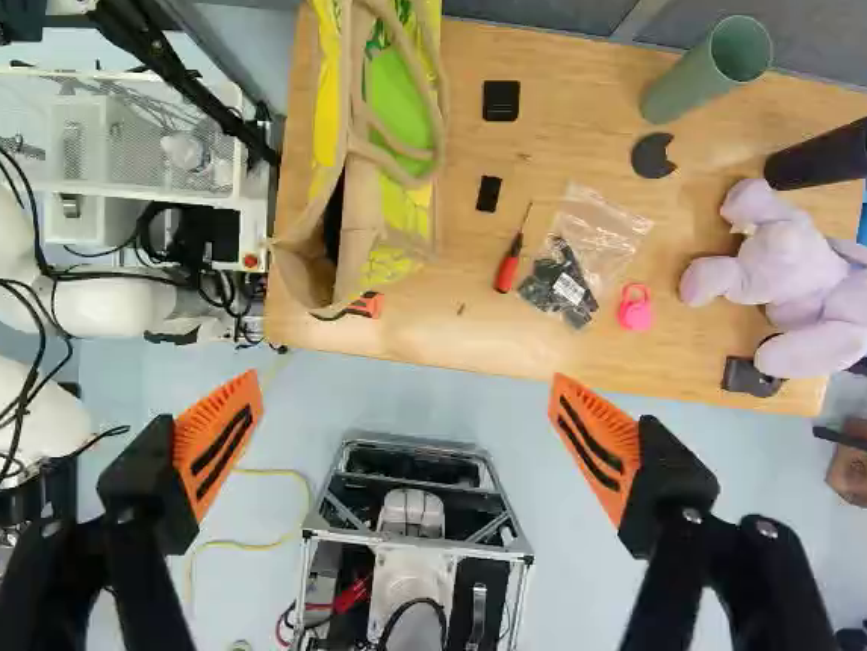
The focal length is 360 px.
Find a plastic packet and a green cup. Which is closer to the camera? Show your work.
Plastic packet: at (593, 238), depth ≈ 63.2 cm
Green cup: at (734, 53), depth ≈ 48.6 cm
Comparison: 48.6 < 63.2
Answer: green cup
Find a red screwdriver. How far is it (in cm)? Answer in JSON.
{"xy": [509, 264], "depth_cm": 61.8}
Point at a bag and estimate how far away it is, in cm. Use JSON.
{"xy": [368, 53], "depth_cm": 41.1}
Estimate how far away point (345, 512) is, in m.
0.85
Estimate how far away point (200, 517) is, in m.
0.13
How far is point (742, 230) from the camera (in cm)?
56.8
